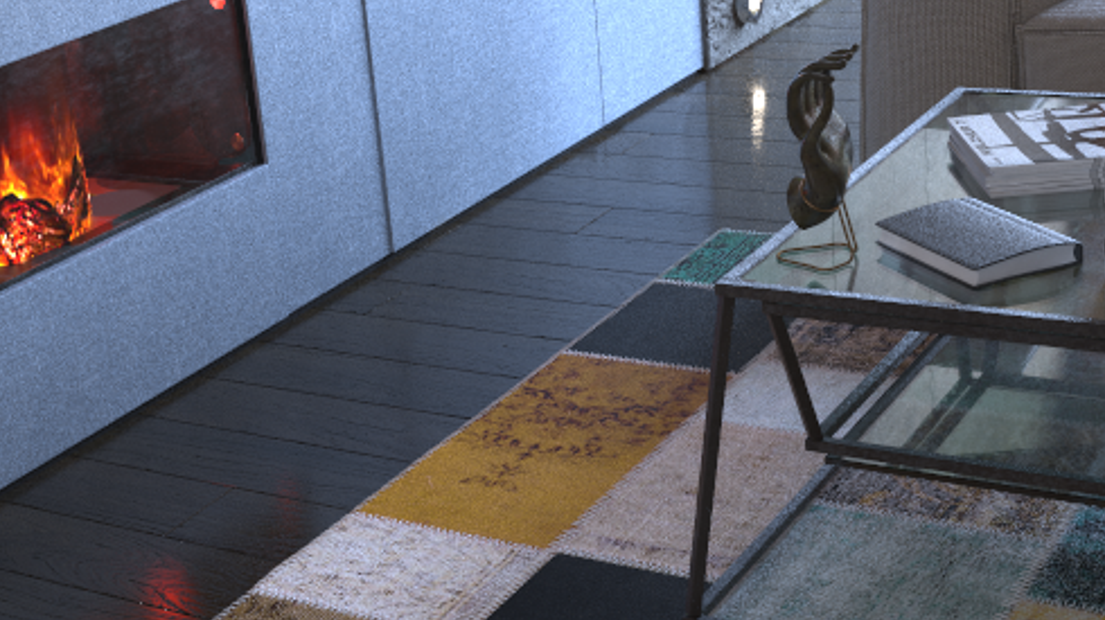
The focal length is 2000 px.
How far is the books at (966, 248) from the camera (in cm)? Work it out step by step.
Endpoints: (876, 224), (1080, 259)
Physical size ≈ 21.2 cm
Size in the image = sqrt((1080 - 876)^2 + (259 - 224)^2) = 207 px
Distance = focal length * physical size / size in the image = 2000 * 21.2 / 207 = 204.8 cm
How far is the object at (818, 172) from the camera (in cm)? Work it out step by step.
Endpoints: (818, 59), (818, 271)
Physical size ≈ 21.7 cm
Size in the image = 271 - 59 = 212 px
Distance = focal length * physical size / size in the image = 2000 * 21.7 / 212 = 204.7 cm
